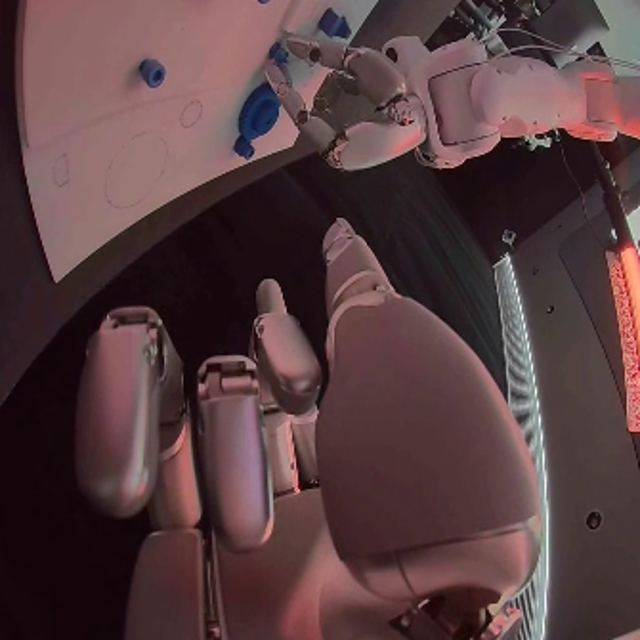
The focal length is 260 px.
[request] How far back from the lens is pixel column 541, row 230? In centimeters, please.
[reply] 251.1 cm
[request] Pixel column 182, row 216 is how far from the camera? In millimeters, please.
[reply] 308 mm
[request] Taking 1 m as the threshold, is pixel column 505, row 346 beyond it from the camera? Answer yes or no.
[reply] Yes
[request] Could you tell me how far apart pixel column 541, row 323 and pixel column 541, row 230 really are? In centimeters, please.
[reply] 130.4 cm
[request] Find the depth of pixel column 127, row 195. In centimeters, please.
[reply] 18.6 cm
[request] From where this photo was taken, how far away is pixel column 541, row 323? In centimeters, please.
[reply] 198.2 cm
